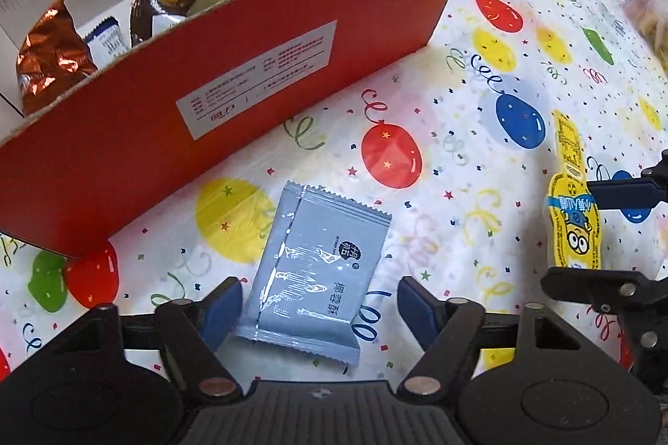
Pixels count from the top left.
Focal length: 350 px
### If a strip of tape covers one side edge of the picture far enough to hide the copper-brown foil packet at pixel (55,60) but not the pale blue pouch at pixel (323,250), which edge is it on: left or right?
Left.

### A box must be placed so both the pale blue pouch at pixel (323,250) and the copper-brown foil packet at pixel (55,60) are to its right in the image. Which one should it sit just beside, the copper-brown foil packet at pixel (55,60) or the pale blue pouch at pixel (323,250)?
The copper-brown foil packet.

